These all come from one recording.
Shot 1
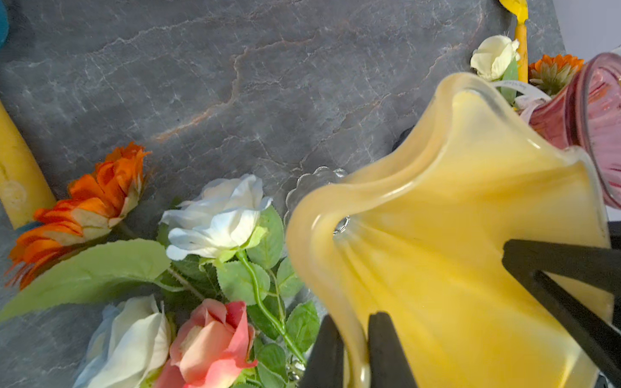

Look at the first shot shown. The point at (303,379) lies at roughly 7.5 cm from the camera.
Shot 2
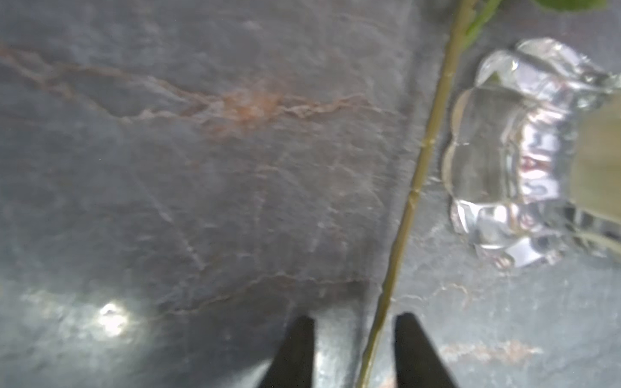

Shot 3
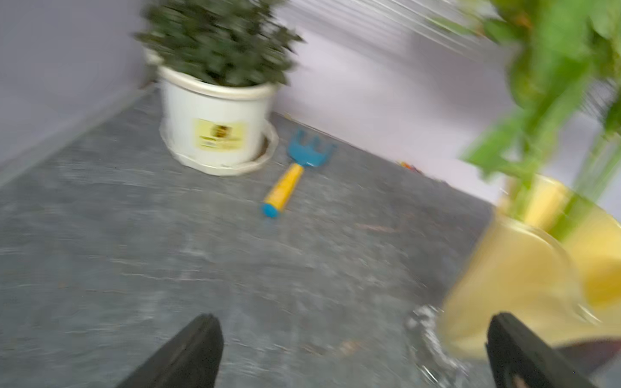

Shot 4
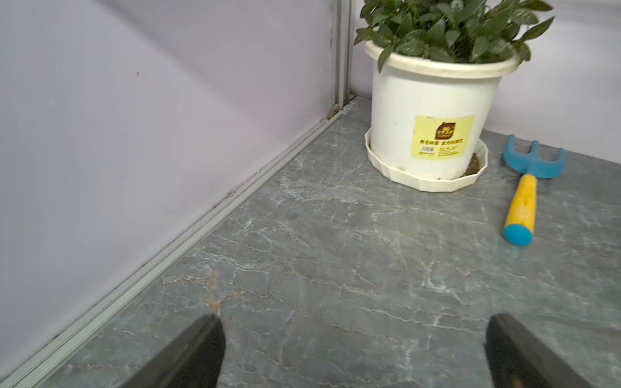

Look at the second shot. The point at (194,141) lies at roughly 8.2 cm from the camera.
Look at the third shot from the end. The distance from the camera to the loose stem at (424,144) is 10.2 cm.
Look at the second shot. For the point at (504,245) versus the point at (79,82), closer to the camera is the point at (79,82).
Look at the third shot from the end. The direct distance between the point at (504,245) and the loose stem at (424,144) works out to 5.7 cm.
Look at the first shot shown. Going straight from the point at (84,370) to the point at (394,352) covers 23.0 cm.
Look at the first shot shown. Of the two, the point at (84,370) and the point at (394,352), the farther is the point at (84,370).
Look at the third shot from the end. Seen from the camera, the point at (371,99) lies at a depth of 9.3 cm.
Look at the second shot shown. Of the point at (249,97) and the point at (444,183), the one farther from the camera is the point at (444,183).
